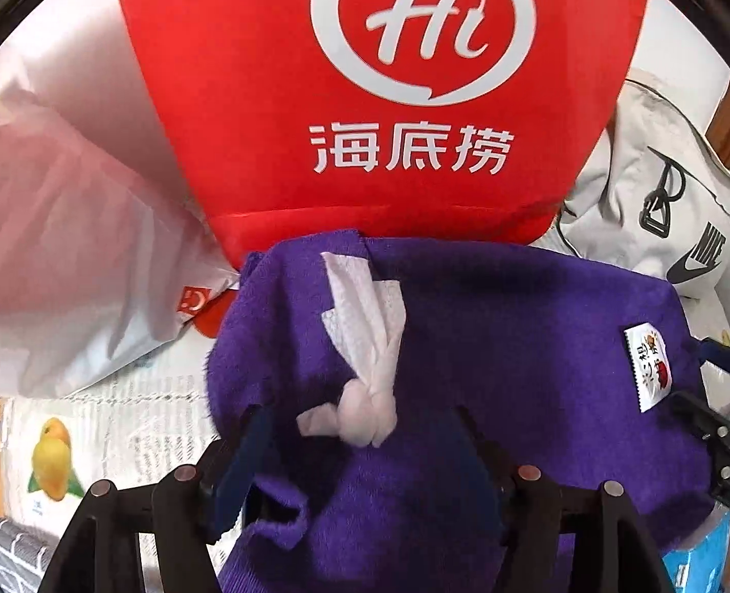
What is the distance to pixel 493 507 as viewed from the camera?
6.3cm

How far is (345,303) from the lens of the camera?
147 mm

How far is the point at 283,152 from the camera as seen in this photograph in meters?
0.13

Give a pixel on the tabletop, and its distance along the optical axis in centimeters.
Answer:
[122,424], 14.0 centimeters

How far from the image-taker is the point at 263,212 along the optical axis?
15.9cm

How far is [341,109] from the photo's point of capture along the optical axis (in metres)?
0.11

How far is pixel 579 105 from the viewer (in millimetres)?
106

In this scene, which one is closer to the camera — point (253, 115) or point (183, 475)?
point (183, 475)

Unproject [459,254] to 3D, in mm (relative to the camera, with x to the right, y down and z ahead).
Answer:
(53, -25, 173)

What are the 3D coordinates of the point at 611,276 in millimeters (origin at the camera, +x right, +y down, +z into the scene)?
(181, -21, 180)

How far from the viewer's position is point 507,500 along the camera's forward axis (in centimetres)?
6.1

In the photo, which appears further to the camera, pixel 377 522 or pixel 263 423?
pixel 377 522

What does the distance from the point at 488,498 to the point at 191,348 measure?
176 mm

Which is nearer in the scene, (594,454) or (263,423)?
(263,423)

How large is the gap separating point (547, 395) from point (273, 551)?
170 millimetres

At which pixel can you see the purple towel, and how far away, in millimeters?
(490,342), 176 millimeters

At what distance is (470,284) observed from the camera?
7.16 inches

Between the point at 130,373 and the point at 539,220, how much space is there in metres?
0.29

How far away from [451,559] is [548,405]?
4.12 inches

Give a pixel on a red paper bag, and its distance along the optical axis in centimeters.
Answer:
[378, 102], 11.1 centimeters
